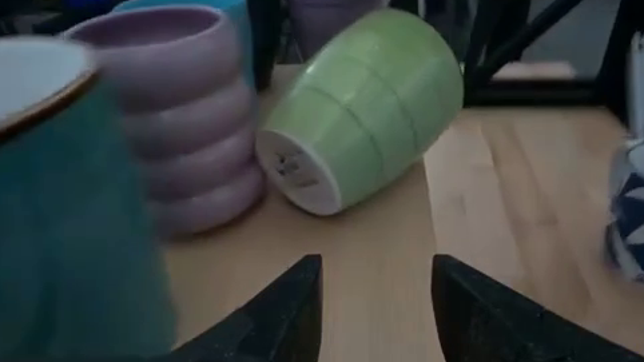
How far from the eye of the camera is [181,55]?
19.3 cm

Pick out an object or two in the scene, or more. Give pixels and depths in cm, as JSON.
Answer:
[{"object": "green mug", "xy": [362, 106], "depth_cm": 21.5}]

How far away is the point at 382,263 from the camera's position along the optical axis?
0.706 ft

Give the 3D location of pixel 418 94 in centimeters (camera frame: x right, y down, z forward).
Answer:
(5.1, -4.6, 22.8)

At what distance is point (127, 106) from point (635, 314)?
404 mm

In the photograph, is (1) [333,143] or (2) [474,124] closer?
(1) [333,143]

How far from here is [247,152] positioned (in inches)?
9.55

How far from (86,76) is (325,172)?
0.113 m

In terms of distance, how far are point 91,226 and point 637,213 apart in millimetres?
382

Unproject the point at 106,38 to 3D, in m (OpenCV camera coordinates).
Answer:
(-0.114, -0.075, 0.237)

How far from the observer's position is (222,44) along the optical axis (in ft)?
0.694

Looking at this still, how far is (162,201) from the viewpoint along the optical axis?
0.224 m

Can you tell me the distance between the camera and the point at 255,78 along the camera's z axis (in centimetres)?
40.0

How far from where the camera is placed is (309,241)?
9.16 inches

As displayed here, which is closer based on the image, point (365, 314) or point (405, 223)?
point (365, 314)

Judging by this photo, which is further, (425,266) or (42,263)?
(425,266)

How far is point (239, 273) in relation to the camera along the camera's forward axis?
0.715ft

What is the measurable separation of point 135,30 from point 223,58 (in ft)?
0.224
